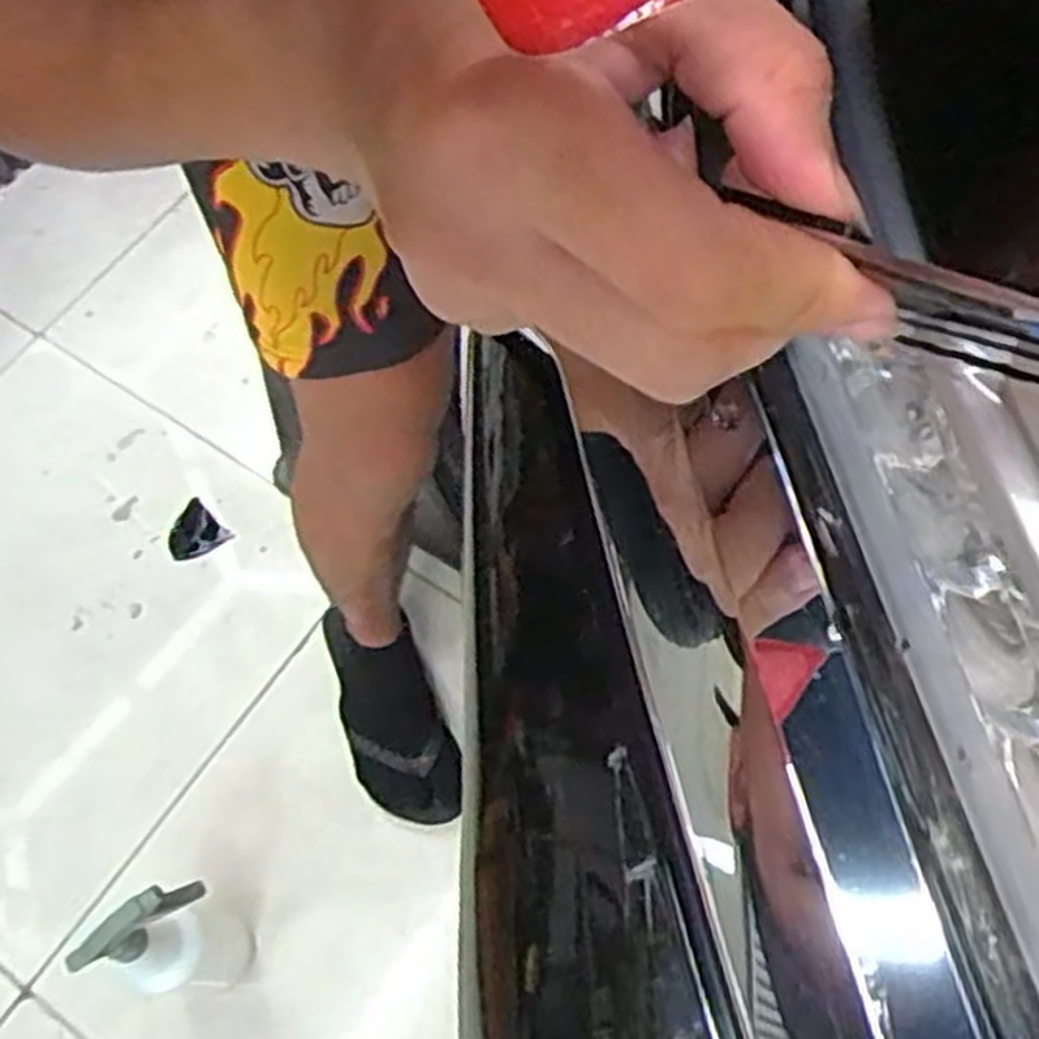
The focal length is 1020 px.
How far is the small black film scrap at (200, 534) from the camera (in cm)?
128.1
